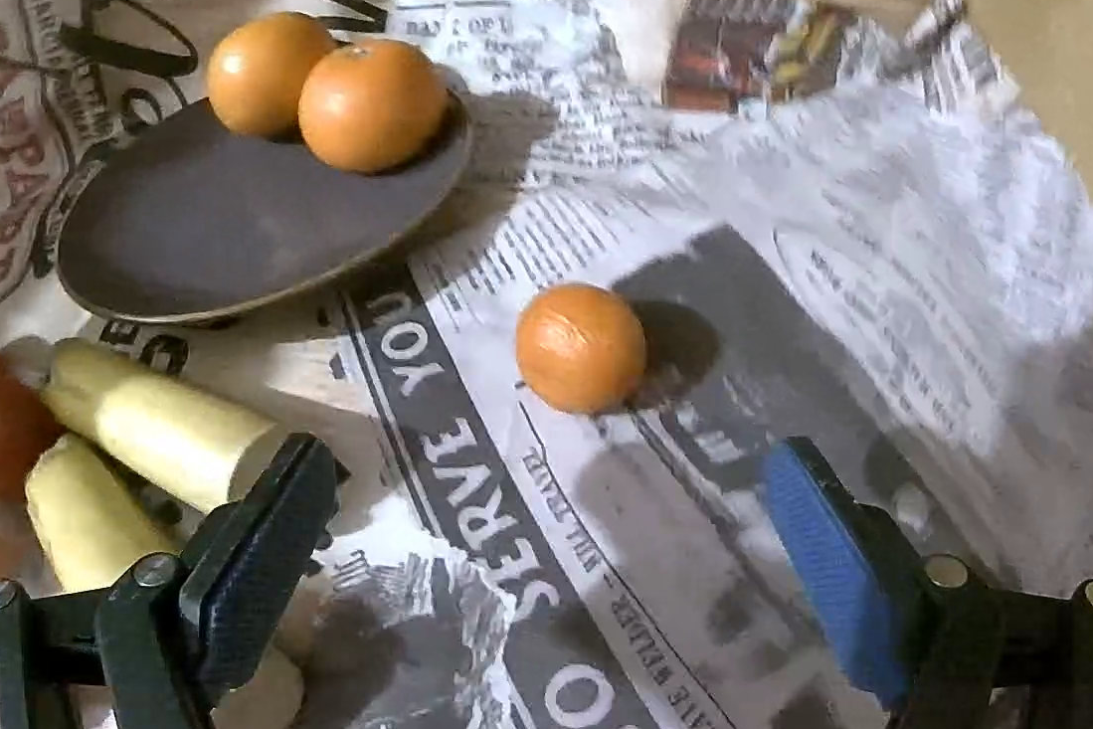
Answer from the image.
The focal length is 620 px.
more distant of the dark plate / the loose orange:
the dark plate
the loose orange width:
3.7 centimeters
